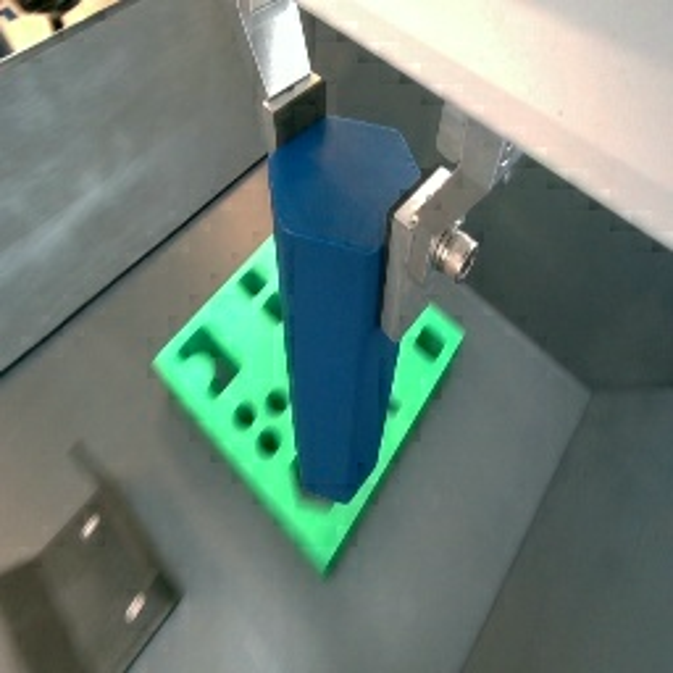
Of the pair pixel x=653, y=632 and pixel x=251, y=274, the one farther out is pixel x=251, y=274.
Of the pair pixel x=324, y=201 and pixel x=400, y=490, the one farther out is pixel x=400, y=490.
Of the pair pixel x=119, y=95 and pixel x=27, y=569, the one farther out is pixel x=119, y=95.
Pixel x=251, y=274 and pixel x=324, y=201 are 36.2 centimeters apart.
